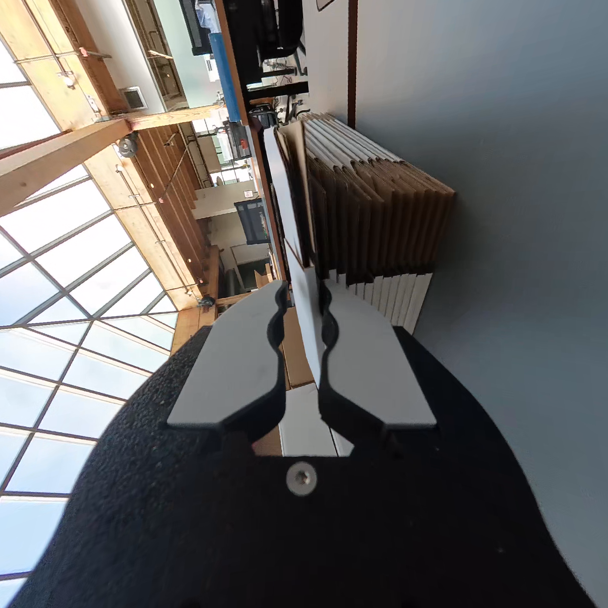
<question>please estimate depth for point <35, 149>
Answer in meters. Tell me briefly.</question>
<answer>2.98 metres from the camera.</answer>
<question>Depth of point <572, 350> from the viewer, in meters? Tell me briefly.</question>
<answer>It's roughly 0.10 metres from the lens.</answer>
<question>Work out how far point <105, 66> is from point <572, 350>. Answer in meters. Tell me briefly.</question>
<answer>The distance is about 7.54 metres.</answer>
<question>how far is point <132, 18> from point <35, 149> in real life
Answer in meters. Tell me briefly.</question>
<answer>roughly 3.57 metres</answer>
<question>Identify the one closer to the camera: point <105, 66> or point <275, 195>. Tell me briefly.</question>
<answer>That's point <275, 195>.</answer>
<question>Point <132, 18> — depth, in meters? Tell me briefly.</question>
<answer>4.50 metres, roughly.</answer>
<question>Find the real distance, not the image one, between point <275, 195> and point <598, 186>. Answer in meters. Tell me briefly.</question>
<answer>About 1.69 metres, straight-line.</answer>
